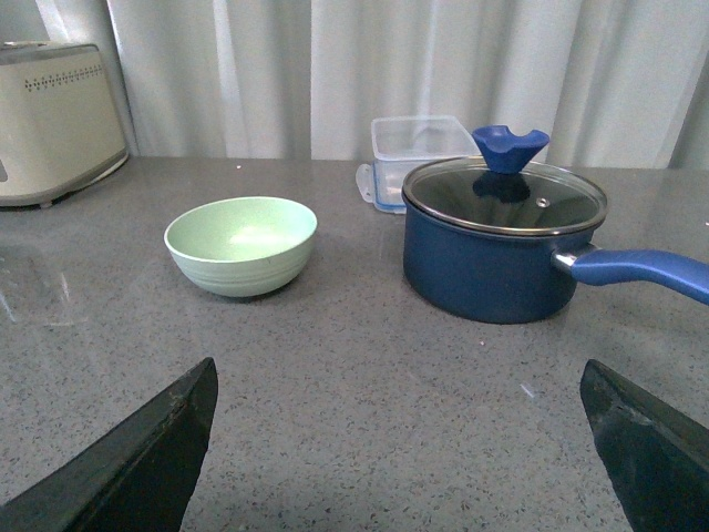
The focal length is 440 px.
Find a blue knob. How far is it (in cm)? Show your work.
Position in the image: (507, 152)
Opposite edges: (480, 149), (541, 149)
Size in pixels = 541 - 480 = 61 px
Real size ≈ 4.6 cm
Distance = focal length × real size / size in pixels = 440 × 4.6 / 61 = 33.2 cm
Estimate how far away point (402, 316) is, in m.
0.37
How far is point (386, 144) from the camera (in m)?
0.73
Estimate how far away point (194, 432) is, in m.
0.09
